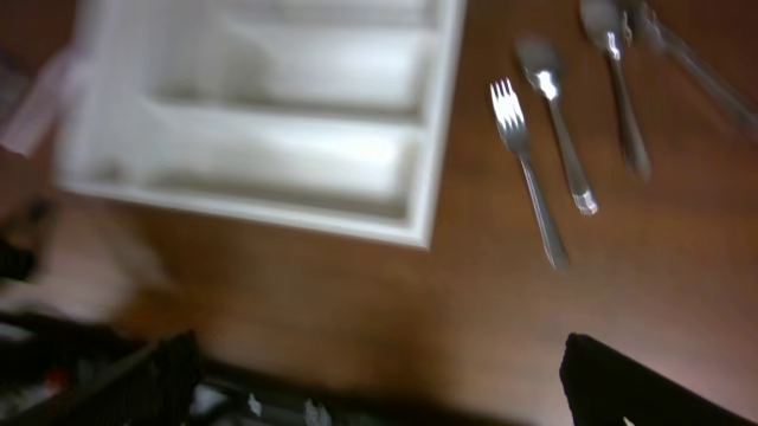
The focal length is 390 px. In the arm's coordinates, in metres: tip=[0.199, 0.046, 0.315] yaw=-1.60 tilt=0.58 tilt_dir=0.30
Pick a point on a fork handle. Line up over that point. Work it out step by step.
Fork handle: at (548, 230)
Going straight down, the gripper lands at: (440, 278)
Offset right in the picture ≈ 0.112 m
Offset up in the picture ≈ 0.050 m
Picture right, in the arm's axes = (cos(yaw), sin(yaw)) = (cos(-1.60), sin(-1.60)) = (-0.029, -1.000)
Picture up, in the arm's axes = (-sin(yaw), cos(yaw)) = (1.000, -0.029)
Move = offset right * picture right + offset up * picture up = 0.112 * (-0.029, -1.000) + 0.050 * (1.000, -0.029) = (0.047, -0.113) m
New position = tip + move = (0.199, 0.046) + (0.047, -0.113) = (0.246, -0.067) m
Distance to move = sqrt(0.047^2 + (-0.113)^2) = 0.122 m
Already lined up (within 0.02 m)? 0.122 >= 0.02, so no
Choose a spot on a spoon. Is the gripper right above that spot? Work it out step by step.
Spoon: at (538, 53)
Going straight down, the gripper lands at: (440, 278)
Offset right in the picture ≈ 0.107 m
Offset up in the picture ≈ 0.238 m
Picture right, in the arm's axes = (cos(yaw), sin(yaw)) = (cos(-1.60), sin(-1.60)) = (-0.029, -1.000)
Picture up, in the arm's axes = (-sin(yaw), cos(yaw)) = (1.000, -0.029)
Move = offset right * picture right + offset up * picture up = 0.107 * (-0.029, -1.000) + 0.238 * (1.000, -0.029) = (0.235, -0.114) m
New position = tip + move = (0.199, 0.046) + (0.235, -0.114) = (0.434, -0.068) m
Distance to move = sqrt(0.235^2 + (-0.114)^2) = 0.261 m
Lined up (within 0.02 m)? 0.261 >= 0.02, so no
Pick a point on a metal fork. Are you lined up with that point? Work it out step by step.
Metal fork: at (512, 126)
Going straight down, the gripper lands at: (440, 278)
Offset right in the picture ≈ 0.078 m
Offset up in the picture ≈ 0.161 m
Picture right, in the arm's axes = (cos(yaw), sin(yaw)) = (cos(-1.60), sin(-1.60)) = (-0.029, -1.000)
Picture up, in the arm's axes = (-sin(yaw), cos(yaw)) = (1.000, -0.029)
Move = offset right * picture right + offset up * picture up = 0.078 * (-0.029, -1.000) + 0.161 * (1.000, -0.029) = (0.159, -0.083) m
New position = tip + move = (0.199, 0.046) + (0.159, -0.083) = (0.358, -0.037) m
Distance to move = sqrt(0.159^2 + (-0.083)^2) = 0.179 m
Lined up (within 0.02 m)? 0.179 >= 0.02, so no
